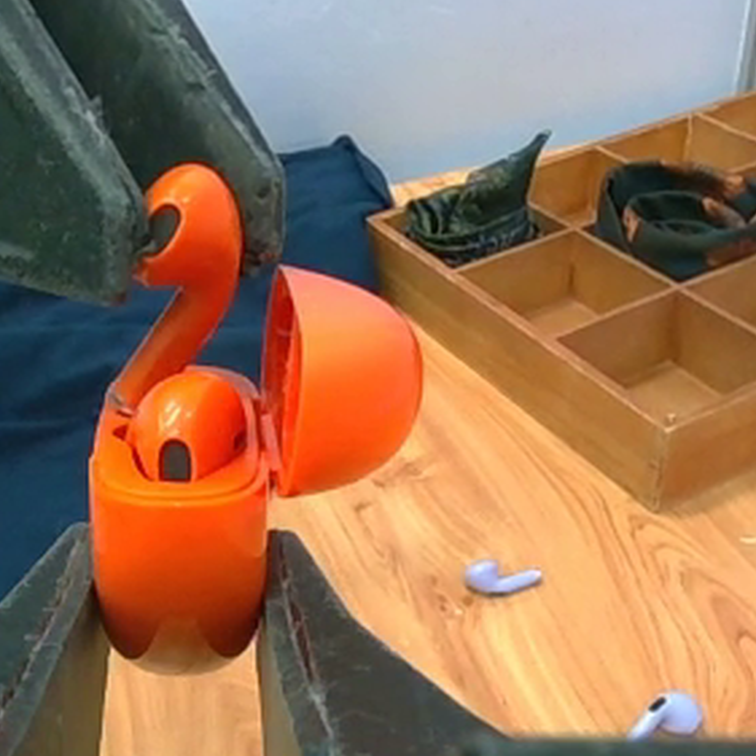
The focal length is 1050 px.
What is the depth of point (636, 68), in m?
0.821
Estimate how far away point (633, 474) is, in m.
0.487
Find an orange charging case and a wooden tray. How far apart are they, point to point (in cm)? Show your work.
Orange charging case: at (195, 450), depth ≈ 11.3 cm
Wooden tray: at (679, 386), depth ≈ 54.9 cm
Gap across the image ≈ 24.1 cm
Depth gap = 54.9 − 11.3 = 43.6 cm
Straight-line distance = √(gap across the image² + depth gap²) = √(24.1² + 43.6²) = 49.8 cm
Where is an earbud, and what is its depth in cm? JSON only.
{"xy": [673, 714], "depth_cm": 38.4}
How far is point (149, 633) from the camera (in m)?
0.117
